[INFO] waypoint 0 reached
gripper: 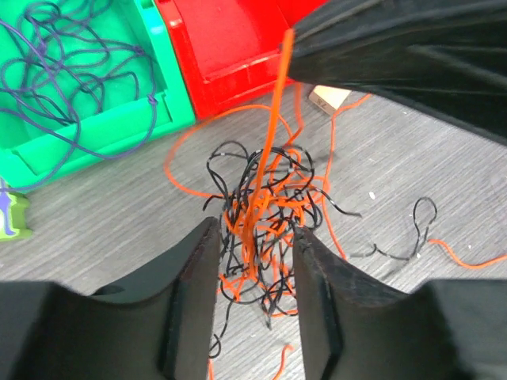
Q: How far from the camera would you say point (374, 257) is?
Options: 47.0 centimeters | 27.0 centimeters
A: 27.0 centimeters
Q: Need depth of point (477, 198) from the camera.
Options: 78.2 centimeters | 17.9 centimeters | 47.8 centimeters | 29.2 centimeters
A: 29.2 centimeters
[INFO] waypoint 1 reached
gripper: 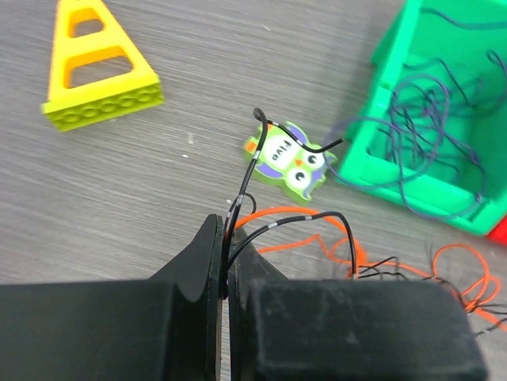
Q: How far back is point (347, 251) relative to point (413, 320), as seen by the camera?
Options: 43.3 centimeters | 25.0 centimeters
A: 25.0 centimeters
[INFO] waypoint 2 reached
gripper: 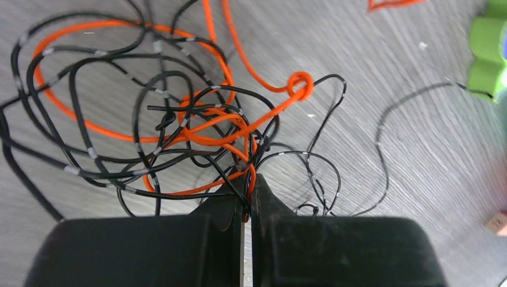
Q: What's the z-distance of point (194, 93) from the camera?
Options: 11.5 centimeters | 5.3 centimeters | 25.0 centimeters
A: 11.5 centimeters
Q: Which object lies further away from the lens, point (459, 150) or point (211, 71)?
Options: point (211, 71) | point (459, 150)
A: point (459, 150)
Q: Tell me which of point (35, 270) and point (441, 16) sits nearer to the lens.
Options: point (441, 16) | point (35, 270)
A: point (35, 270)
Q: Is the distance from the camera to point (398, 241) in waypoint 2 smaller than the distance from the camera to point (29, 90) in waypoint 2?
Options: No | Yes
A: Yes
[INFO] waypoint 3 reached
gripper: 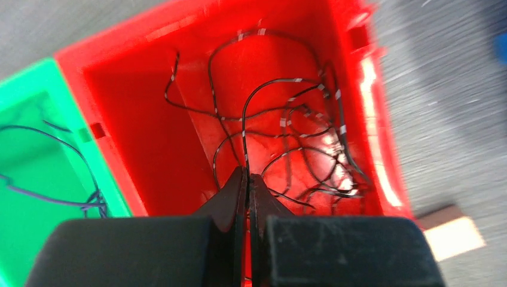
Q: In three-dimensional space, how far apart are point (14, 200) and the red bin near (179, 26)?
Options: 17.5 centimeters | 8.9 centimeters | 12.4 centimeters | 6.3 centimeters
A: 17.5 centimeters
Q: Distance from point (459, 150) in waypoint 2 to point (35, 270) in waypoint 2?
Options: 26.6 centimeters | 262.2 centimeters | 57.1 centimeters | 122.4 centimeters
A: 26.6 centimeters
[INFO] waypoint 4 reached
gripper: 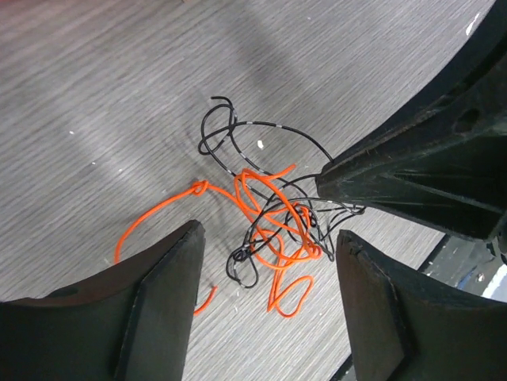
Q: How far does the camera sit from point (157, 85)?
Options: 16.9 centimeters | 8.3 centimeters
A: 16.9 centimeters
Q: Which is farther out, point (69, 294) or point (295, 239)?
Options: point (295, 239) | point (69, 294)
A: point (295, 239)
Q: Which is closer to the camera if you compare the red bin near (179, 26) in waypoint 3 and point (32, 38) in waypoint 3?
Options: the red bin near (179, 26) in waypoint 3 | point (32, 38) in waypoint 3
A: the red bin near (179, 26) in waypoint 3
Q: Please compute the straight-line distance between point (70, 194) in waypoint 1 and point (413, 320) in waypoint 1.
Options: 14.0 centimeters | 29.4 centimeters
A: 29.4 centimeters
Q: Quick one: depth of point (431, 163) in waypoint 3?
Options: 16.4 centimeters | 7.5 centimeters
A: 16.4 centimeters
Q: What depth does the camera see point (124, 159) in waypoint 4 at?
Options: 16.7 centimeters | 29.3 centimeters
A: 16.7 centimeters
